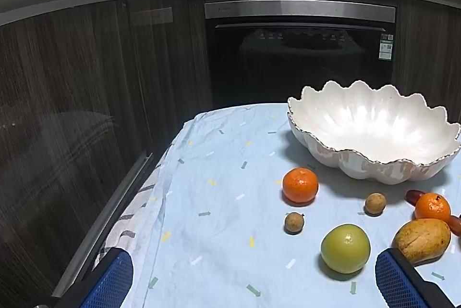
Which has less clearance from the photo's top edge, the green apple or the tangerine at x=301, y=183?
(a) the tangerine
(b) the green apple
a

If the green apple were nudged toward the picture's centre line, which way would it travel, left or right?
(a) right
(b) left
b

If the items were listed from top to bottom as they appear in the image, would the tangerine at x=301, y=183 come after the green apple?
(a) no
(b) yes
a

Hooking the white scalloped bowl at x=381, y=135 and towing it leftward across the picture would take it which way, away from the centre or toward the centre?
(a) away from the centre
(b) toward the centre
b

